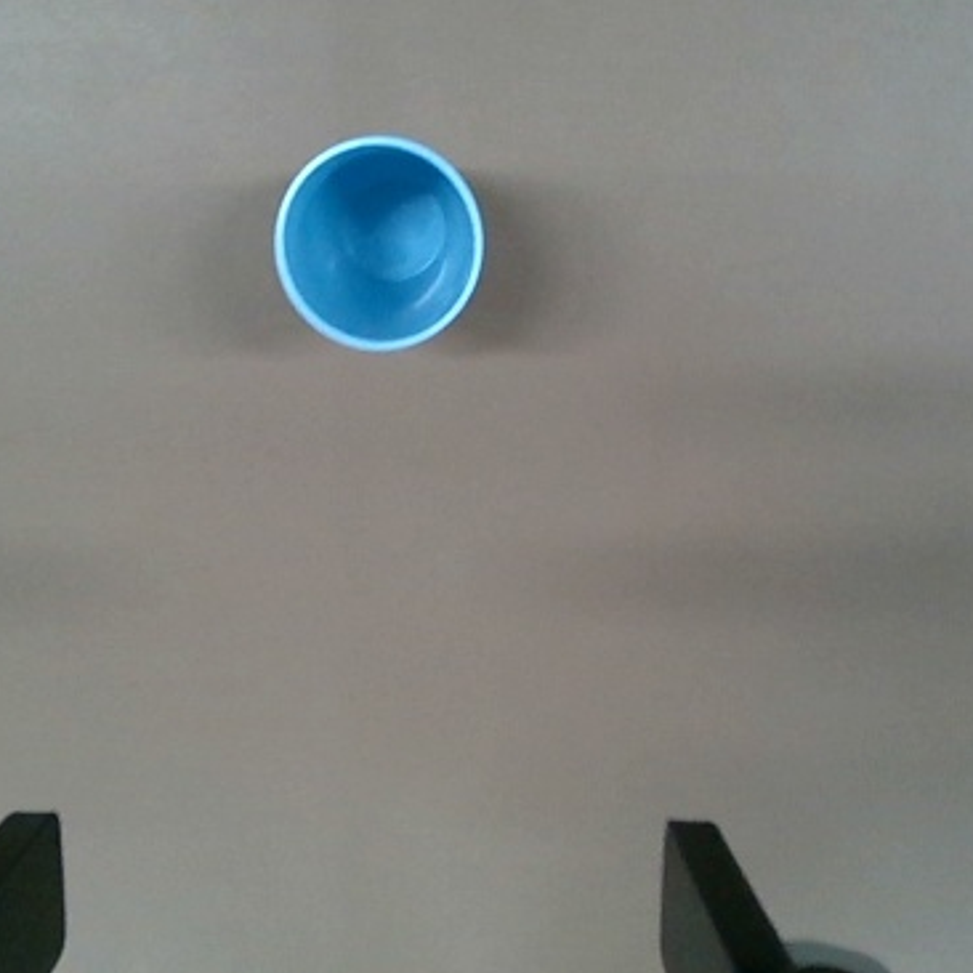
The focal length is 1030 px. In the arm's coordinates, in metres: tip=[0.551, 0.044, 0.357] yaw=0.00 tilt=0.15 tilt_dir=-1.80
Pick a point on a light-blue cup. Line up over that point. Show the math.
Light-blue cup: pixel (376, 235)
Spot straight below the gripper: (433, 406)
Gap right in the image ≈ -0.026 m
Gap up in the image ≈ 0.082 m
Image right, in the arm's axes = (cos(yaw), sin(yaw)) = (cos(0.00), sin(0.00)) = (1.000, 0.000)
Image up, in the arm's axes = (-sin(yaw), cos(yaw)) = (0.000, 1.000)
Move = gap right · image right + gap up · image up = -0.026 · (1.000, 0.000) + 0.082 · (0.000, 1.000) = (-0.026, 0.082) m
Goal = tip + move = (0.551, 0.044) + (-0.026, 0.082) = (0.525, 0.126) m
Distance to move = √((-0.026)² + 0.082²) = 0.086 m
Lined up before moving (within 0.02 m)? 0.086 ≥ 0.02, so no
